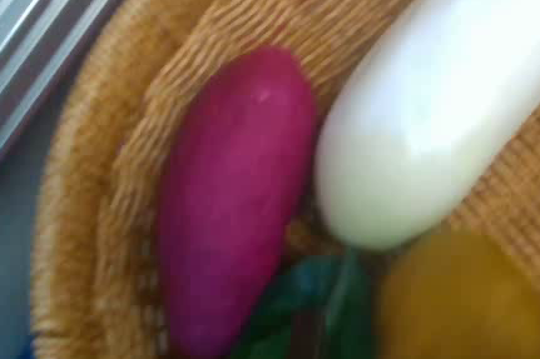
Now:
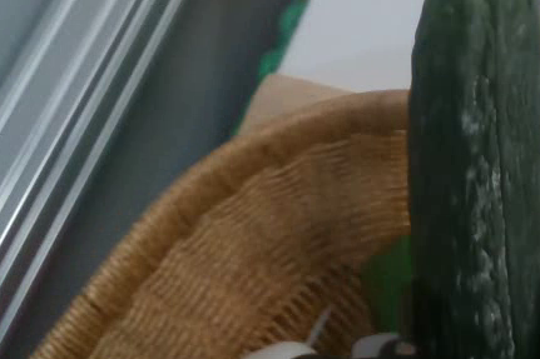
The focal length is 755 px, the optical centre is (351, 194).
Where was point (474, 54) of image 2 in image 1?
out of view
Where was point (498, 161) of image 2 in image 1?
out of view
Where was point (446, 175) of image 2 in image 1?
out of view
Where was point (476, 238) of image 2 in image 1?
out of view
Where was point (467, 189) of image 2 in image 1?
out of view
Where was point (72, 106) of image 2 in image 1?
out of view
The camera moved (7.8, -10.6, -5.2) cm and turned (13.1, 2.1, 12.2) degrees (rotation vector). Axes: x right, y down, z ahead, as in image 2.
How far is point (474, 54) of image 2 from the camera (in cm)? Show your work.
Same point in image 1: out of view, so can't triangulate
Depth by eye ≈ 15.5 cm
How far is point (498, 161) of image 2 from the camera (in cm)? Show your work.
Same point in image 1: out of view, so can't triangulate
Depth by eye ≈ 15.6 cm
